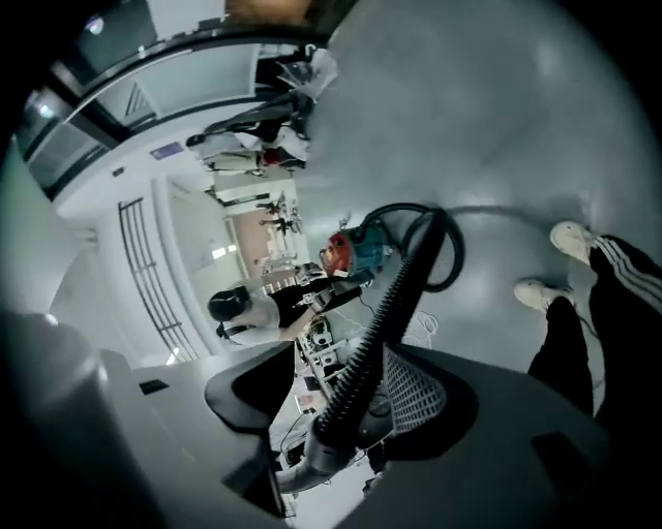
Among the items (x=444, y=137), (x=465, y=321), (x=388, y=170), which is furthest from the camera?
(x=388, y=170)

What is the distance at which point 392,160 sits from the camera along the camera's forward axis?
2.751ft

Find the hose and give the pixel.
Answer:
[398,290]

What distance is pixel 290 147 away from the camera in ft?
5.905

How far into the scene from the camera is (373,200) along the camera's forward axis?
1122mm

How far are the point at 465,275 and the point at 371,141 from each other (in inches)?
41.54

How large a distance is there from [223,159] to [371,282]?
95.26 inches

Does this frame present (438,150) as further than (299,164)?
No

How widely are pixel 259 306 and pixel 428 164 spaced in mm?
1398

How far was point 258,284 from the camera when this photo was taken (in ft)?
3.792

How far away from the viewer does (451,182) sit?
1.912 ft

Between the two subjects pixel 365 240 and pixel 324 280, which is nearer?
pixel 365 240

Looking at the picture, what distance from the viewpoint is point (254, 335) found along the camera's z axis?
3.130 feet

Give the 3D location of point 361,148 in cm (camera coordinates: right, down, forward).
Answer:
(20.1, -93.1, 103.4)

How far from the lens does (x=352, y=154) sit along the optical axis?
1.153 meters

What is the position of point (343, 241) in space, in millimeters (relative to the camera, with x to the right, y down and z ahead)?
(52, -163, 951)

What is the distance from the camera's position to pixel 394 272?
3.796 feet

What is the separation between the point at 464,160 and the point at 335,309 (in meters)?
2.635
